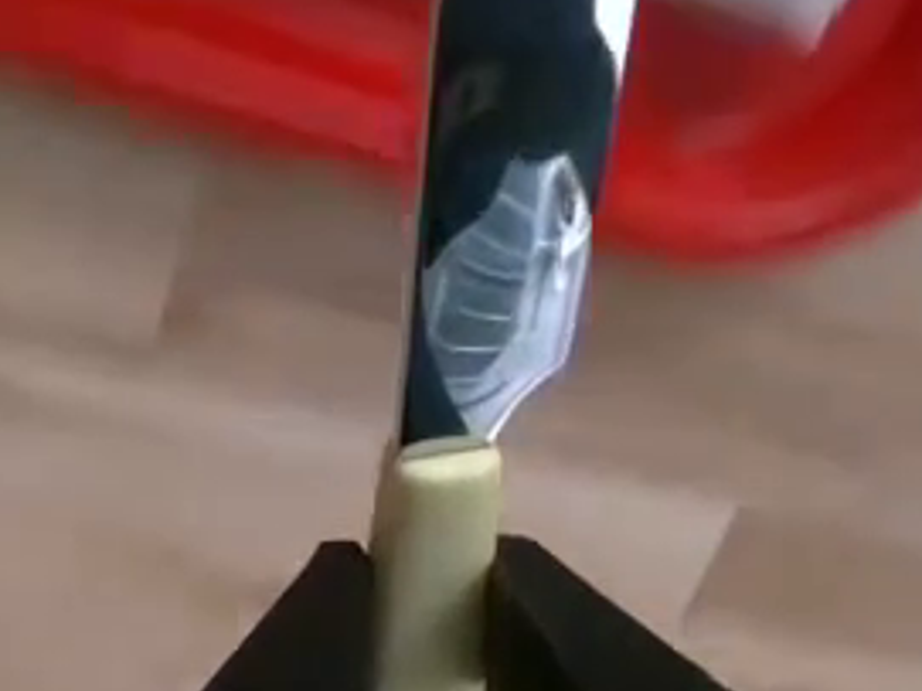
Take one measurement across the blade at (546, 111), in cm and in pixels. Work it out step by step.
True size ~ 1.3 cm
Edges: (429, 101), (612, 117)
Size in the image = sqrt((612 - 429)**2 + (117 - 101)**2) = 184 px
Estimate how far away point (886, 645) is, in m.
0.295
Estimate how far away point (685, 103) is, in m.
0.215
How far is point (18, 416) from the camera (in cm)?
22.7
